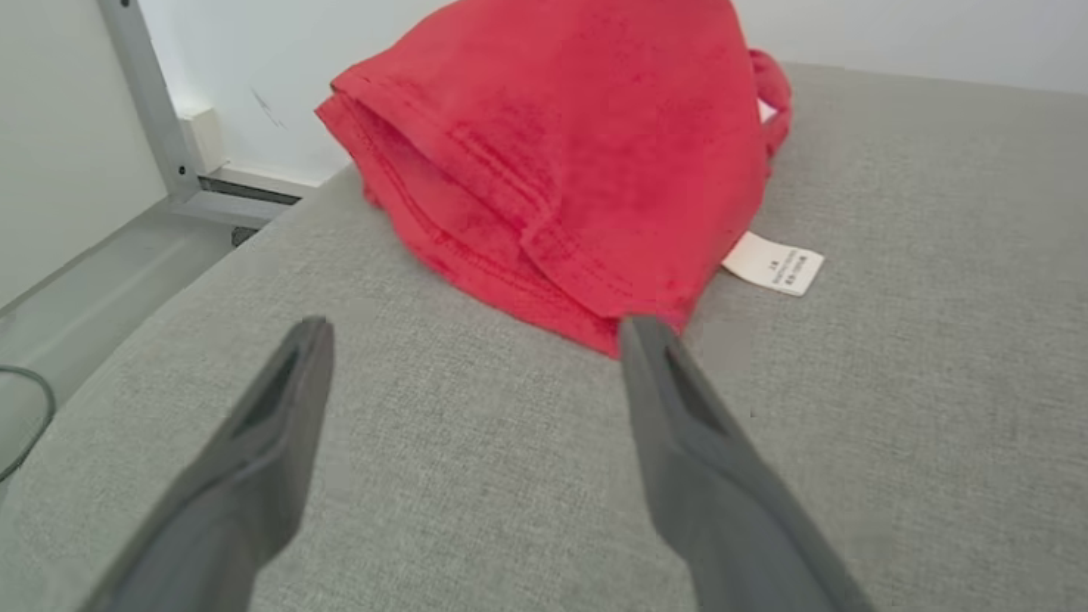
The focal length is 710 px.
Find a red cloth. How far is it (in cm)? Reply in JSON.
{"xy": [556, 134], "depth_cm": 28.4}
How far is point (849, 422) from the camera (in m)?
0.22
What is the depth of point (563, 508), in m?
0.22
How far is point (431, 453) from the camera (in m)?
0.24
